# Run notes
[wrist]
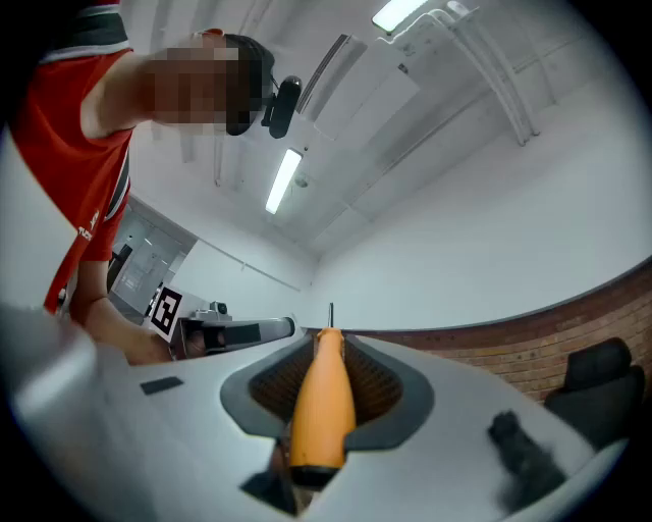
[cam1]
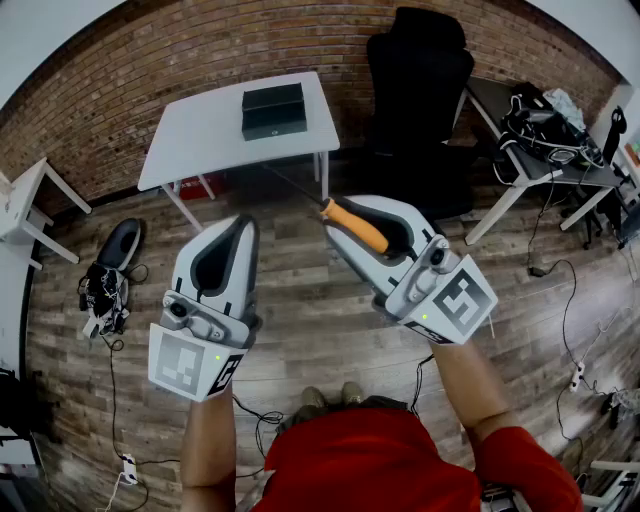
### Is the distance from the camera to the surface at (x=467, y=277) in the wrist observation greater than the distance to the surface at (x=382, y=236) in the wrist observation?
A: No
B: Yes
A

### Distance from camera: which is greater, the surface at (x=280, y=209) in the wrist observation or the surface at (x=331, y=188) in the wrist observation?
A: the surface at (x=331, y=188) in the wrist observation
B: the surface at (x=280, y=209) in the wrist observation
B

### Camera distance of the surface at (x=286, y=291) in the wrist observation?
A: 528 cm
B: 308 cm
B

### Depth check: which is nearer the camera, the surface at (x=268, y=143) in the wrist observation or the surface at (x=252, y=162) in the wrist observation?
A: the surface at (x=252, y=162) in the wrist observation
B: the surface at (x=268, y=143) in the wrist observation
B

